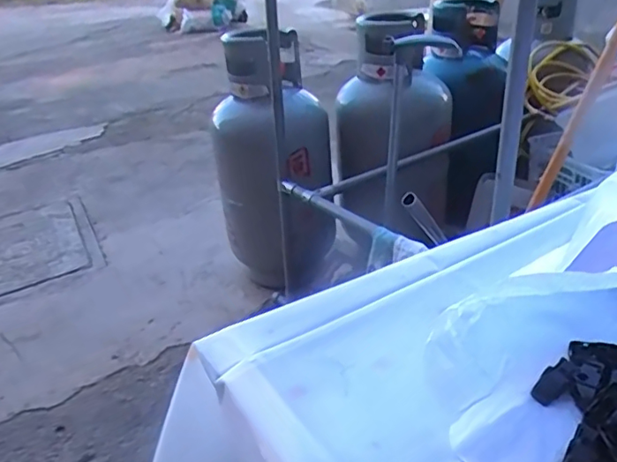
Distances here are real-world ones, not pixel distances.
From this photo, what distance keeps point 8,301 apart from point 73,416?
567mm

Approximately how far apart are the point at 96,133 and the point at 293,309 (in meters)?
2.397

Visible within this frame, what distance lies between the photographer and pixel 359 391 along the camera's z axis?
0.465 metres

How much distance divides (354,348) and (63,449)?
89.5 centimetres

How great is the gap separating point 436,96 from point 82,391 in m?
1.110

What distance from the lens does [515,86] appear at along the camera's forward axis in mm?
693

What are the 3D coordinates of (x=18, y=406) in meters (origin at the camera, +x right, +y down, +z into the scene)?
(-0.671, 0.407, 1.273)

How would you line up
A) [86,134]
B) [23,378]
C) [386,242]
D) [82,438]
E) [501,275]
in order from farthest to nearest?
1. [86,134]
2. [23,378]
3. [82,438]
4. [386,242]
5. [501,275]

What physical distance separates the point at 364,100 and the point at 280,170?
30.9 cm

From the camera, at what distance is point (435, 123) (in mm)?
1400

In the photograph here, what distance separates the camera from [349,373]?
18.98 inches

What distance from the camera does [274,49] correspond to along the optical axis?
1.112m

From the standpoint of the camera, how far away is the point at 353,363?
491 millimetres

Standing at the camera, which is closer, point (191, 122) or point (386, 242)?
point (386, 242)

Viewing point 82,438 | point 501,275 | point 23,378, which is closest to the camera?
point 501,275

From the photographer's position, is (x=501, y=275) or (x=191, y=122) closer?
(x=501, y=275)

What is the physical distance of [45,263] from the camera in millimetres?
1726

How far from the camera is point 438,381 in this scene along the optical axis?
40.5cm

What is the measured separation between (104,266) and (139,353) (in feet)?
1.535

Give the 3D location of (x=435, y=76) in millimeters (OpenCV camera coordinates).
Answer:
(333, -405, 1442)

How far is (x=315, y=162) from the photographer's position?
4.822ft

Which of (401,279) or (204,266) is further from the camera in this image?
(204,266)

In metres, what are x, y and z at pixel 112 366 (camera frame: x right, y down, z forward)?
(-0.472, 0.326, 1.326)
